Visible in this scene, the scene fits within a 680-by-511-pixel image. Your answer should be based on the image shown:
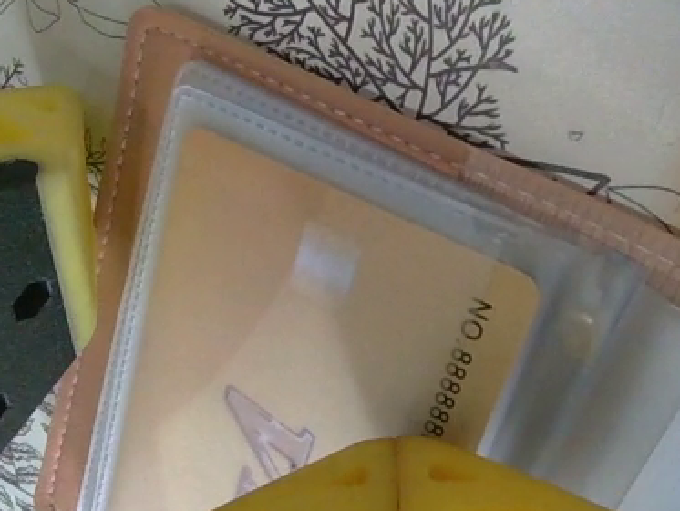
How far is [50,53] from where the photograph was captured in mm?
128

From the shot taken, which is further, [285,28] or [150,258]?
[150,258]

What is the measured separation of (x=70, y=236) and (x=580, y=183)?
6.8cm

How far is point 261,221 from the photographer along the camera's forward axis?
10.7cm

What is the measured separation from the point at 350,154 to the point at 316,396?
1.46 inches

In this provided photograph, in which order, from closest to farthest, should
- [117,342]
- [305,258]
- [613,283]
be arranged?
[613,283], [305,258], [117,342]

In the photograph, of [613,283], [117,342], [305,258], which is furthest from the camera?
[117,342]

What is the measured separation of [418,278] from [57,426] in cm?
9.1

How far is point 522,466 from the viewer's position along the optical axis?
95mm

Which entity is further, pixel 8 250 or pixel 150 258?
pixel 150 258

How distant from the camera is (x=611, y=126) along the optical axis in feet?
0.270

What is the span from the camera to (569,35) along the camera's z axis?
82 millimetres

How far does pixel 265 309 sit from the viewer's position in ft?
0.362

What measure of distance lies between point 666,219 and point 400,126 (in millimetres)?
36

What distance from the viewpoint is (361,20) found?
0.096 m

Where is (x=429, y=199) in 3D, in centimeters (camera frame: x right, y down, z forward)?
(1.2, -0.7, 9.2)

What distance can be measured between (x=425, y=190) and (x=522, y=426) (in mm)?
33

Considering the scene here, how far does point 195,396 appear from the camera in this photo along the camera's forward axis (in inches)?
4.84

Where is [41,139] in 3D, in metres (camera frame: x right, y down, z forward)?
(-0.041, -0.016, 0.099)

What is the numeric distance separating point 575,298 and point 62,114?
8.0 cm

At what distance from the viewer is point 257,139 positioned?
10.4 centimetres

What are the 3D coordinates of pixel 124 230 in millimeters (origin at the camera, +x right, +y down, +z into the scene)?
(-37, -4, 125)

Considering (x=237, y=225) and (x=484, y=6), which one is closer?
(x=484, y=6)
